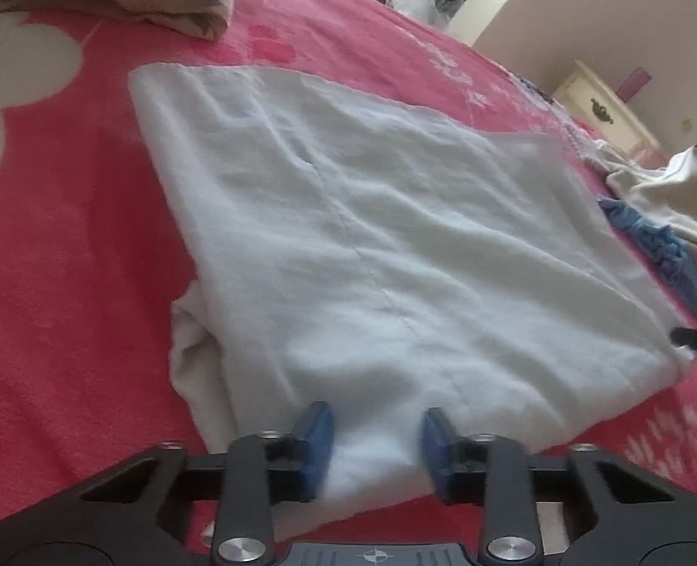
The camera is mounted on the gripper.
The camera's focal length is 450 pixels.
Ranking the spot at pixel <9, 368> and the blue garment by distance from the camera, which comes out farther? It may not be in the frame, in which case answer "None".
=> The blue garment.
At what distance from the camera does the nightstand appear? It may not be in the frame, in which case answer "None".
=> 53.9 inches.
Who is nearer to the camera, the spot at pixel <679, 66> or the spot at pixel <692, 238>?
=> The spot at pixel <692, 238>.
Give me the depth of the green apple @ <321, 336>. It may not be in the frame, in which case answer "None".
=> None
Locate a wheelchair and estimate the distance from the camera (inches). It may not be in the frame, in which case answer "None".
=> None
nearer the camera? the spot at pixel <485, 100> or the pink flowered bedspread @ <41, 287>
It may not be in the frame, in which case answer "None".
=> The pink flowered bedspread @ <41, 287>.
